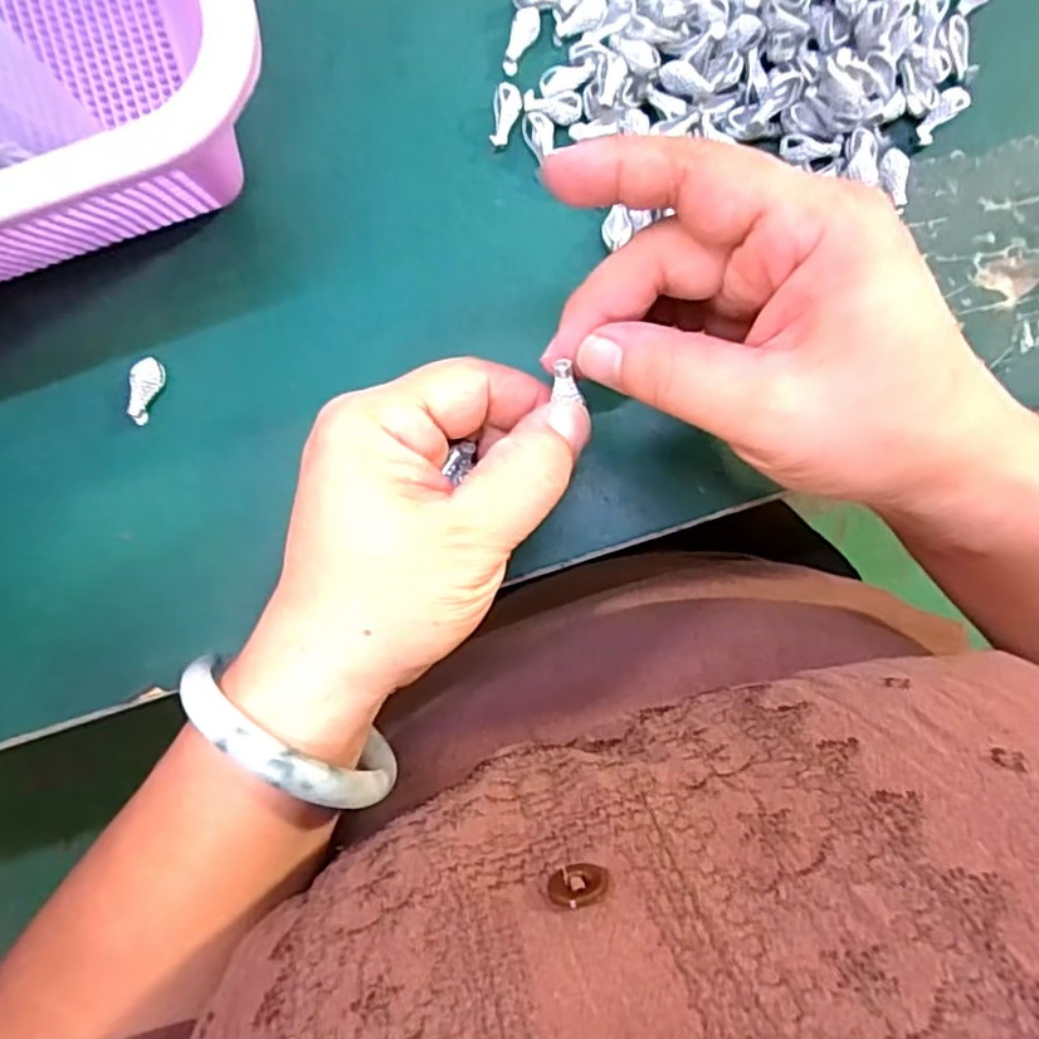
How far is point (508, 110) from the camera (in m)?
0.261
